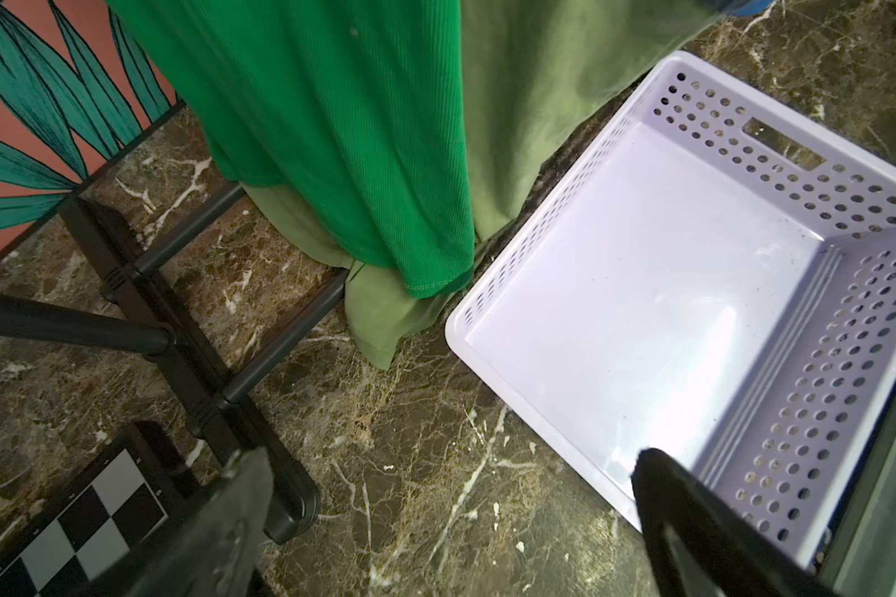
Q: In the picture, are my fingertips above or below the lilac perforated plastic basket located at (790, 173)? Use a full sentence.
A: In the picture, the fingertips are below the lilac perforated plastic basket located at (790, 173).
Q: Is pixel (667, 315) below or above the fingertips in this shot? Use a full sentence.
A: In the shot, pixel (667, 315) is above the fingertips.
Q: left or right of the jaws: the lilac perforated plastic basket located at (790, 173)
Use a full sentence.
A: Compared with the jaws, the lilac perforated plastic basket located at (790, 173) is off to the right.
